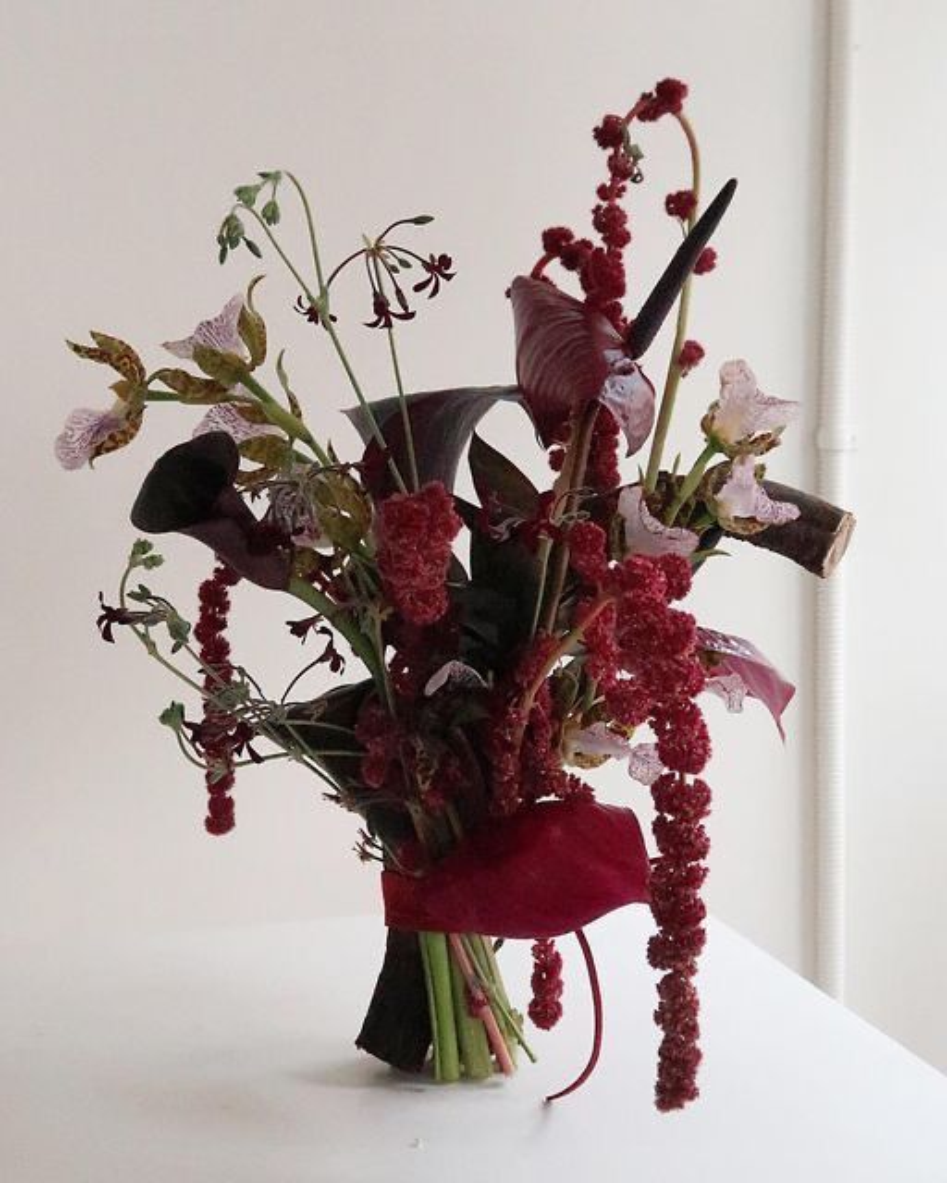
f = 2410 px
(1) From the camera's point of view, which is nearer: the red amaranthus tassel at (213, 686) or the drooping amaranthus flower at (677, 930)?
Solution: The drooping amaranthus flower.
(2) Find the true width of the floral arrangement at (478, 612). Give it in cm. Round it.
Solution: About 37 cm.
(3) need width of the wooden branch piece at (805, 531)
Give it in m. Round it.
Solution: About 0.03 m.
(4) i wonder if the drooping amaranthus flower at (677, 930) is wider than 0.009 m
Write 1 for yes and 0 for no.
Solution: 1
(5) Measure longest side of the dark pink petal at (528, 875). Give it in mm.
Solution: About 132 mm.
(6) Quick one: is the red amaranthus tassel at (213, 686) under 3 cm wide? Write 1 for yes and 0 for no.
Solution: 1
